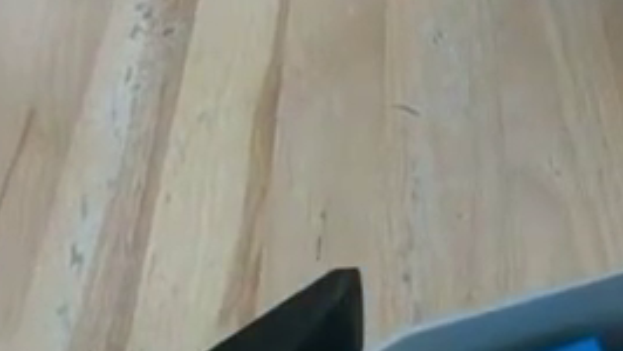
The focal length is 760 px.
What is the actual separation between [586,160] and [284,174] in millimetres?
116

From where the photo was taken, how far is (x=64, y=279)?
31.3 centimetres

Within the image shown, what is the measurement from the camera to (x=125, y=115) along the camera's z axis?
35.2 centimetres

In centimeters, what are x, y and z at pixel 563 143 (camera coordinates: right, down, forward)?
(9.2, -1.2, 26.8)

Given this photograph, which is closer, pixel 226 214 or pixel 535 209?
pixel 535 209

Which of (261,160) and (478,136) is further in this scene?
(261,160)

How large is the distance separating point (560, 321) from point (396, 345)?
0.038 meters

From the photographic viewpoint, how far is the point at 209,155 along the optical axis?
32.3 centimetres

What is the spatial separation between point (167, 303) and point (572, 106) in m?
0.165

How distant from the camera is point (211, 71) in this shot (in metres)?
0.350

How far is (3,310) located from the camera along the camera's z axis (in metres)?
0.314

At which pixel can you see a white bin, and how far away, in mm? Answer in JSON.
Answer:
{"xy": [509, 335], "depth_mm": 168}

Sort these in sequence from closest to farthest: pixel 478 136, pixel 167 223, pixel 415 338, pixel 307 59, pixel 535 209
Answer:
1. pixel 415 338
2. pixel 535 209
3. pixel 478 136
4. pixel 167 223
5. pixel 307 59

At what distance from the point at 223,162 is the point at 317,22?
78 millimetres

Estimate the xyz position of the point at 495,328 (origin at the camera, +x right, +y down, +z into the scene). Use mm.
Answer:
(41, 35, 166)

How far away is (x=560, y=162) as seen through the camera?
26.3 centimetres

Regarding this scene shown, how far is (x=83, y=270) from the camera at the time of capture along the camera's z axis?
31.2cm

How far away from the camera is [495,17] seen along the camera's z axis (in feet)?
1.024
